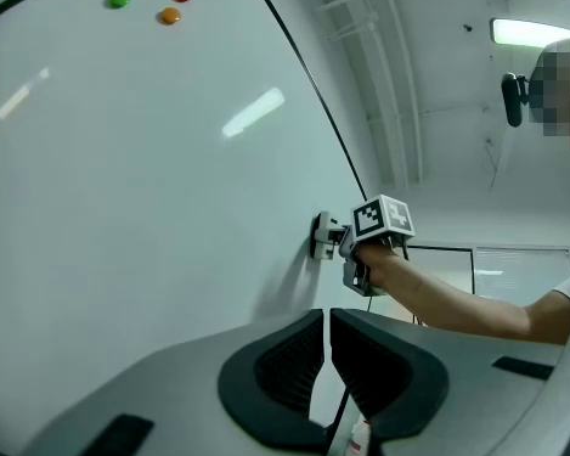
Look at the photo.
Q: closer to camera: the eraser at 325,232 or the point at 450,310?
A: the point at 450,310
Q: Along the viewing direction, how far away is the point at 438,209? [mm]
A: 1939mm
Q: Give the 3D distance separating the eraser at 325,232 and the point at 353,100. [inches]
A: 76.0in
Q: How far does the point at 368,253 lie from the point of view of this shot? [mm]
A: 268mm
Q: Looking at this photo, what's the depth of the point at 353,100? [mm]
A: 1596mm
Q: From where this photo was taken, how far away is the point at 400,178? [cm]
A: 222.7cm
